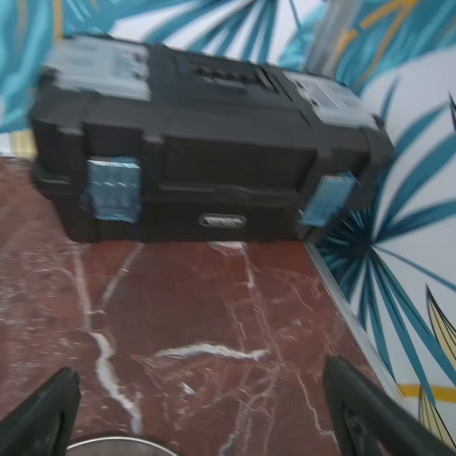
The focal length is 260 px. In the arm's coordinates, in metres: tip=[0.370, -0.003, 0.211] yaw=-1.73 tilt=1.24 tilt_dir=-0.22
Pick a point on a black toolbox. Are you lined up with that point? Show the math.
Black toolbox: at (197, 158)
Where the gripper would land, going straight down: (164, 442)
Error right in the picture ≈ 0.002 m
Error up in the picture ≈ 0.196 m
Picture right, in the arm's axes = (cos(yaw), sin(yaw)) = (cos(-1.73), sin(-1.73)) = (-0.159, -0.987)
Picture up, in the arm's axes = (-sin(yaw), cos(yaw)) = (0.987, -0.159)
Move = error right · picture right + error up · picture up = 0.002 · (-0.159, -0.987) + 0.196 · (0.987, -0.159) = (0.193, -0.033) m
New position = tip + move = (0.370, -0.003) + (0.193, -0.033) = (0.563, -0.036) m
Length of the move = √(0.193² + (-0.033)²) = 0.196 m
Lined up (within 0.02 m)? 0.196 ≥ 0.02, so no
